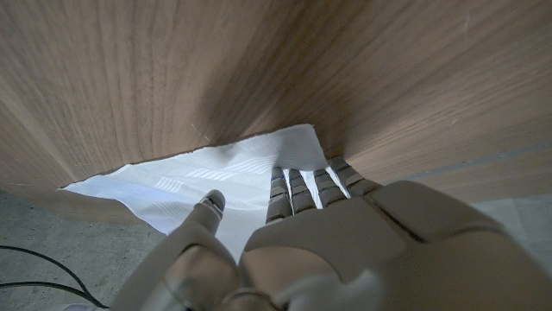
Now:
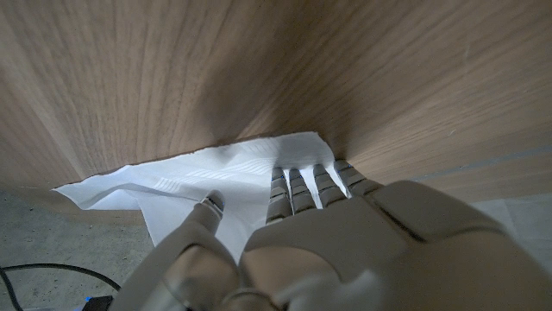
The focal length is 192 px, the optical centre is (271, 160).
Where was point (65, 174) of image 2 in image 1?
[51, 169]
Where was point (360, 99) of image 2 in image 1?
[349, 83]
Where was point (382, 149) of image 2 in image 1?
[378, 142]
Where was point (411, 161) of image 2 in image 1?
[411, 156]
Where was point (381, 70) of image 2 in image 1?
[370, 47]
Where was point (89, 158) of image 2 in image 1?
[72, 152]
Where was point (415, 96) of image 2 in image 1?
[410, 79]
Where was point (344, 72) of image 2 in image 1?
[328, 49]
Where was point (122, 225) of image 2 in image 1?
[121, 224]
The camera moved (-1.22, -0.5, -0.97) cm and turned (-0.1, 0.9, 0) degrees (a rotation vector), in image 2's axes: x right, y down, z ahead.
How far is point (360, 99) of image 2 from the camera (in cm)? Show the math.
In image 1: (349, 83)
Lens distortion: small, but non-square pixels can throw off triangulation
Depth ≈ 11.3 cm
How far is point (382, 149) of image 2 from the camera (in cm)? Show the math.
In image 1: (378, 142)
Lens distortion: small
Corrected for the turn = (378, 142) rotated by (0.1, -0.9, 0) degrees = (374, 142)
Shift in x = 374 − 382 = -8 px, too small to triangulate
Depth ≈ 17.3 cm
